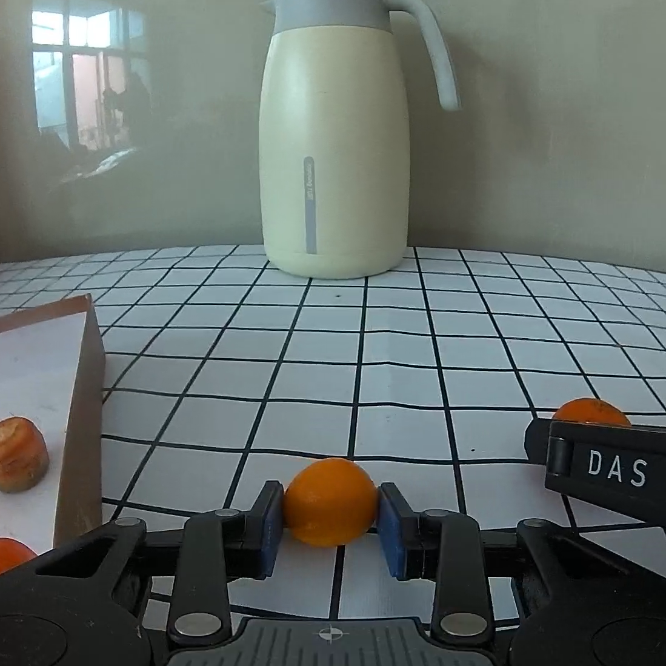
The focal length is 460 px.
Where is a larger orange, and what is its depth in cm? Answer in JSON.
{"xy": [591, 411], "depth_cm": 16.6}
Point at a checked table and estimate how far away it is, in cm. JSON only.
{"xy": [453, 341], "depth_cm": 28.3}
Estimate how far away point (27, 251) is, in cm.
52.5
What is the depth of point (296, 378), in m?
0.250
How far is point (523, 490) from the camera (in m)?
0.177
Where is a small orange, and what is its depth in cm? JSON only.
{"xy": [330, 502], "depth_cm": 13.3}
